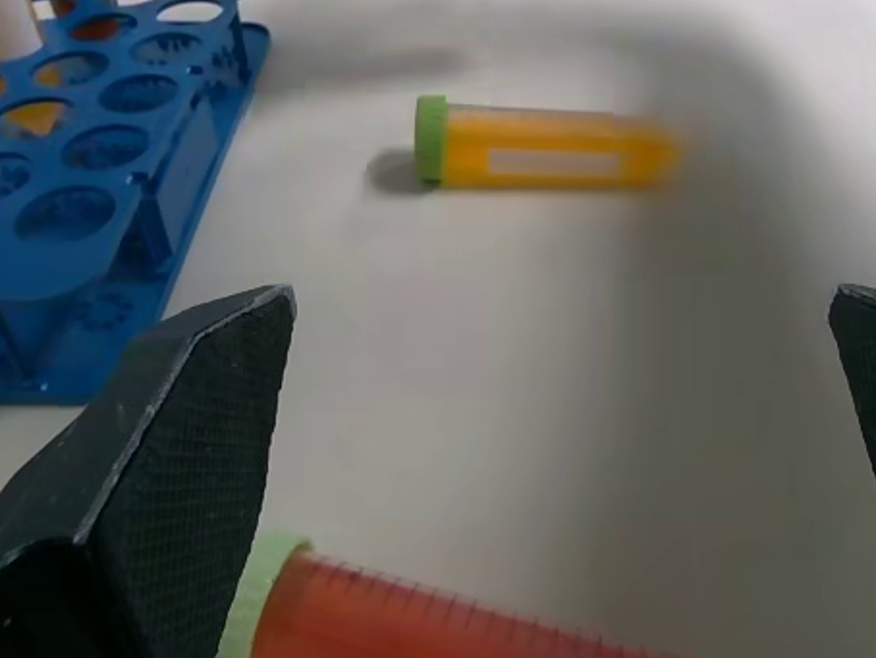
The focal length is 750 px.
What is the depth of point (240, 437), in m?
0.081
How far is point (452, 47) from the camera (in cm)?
35.1
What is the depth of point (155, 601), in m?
0.061
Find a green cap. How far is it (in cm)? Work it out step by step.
Pixel: (433, 107)
Endpoints: (431, 95), (431, 180)
Apparent size = 180 - 95 = 85 px
Physical size ~ 3.0 cm
Distance = focal length * physical size / apparent size = 750 * 3.0 / 85 = 26.5 cm
